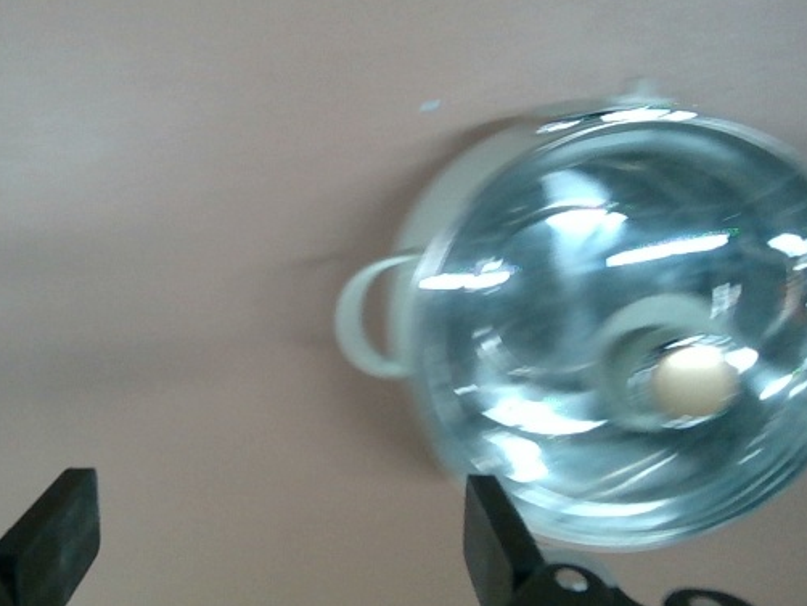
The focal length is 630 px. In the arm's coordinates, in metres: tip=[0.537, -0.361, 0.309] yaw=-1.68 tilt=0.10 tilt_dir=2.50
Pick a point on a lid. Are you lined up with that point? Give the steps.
Lid: at (626, 397)
Spot straight below the gripper: (329, 282)
Error right in the picture ≈ 0.160 m
Error up in the picture ≈ -0.033 m
Picture right, in the arm's axes = (cos(yaw), sin(yaw)) = (cos(-1.68), sin(-1.68)) = (-0.109, -0.994)
Picture up, in the arm's axes = (-sin(yaw), cos(yaw)) = (0.994, -0.109)
Move = error right × picture right + error up × picture up = 0.160 × (-0.109, -0.994) + (-0.033) × (0.994, -0.109) = (-0.050, -0.155) m
Goal = tip + move = (0.537, -0.361) + (-0.050, -0.155) = (0.487, -0.516) m
Length of the move = √((-0.050)² + (-0.155)²) = 0.163 m
Lined up (within 0.02 m)? 0.163 ≥ 0.02, so no
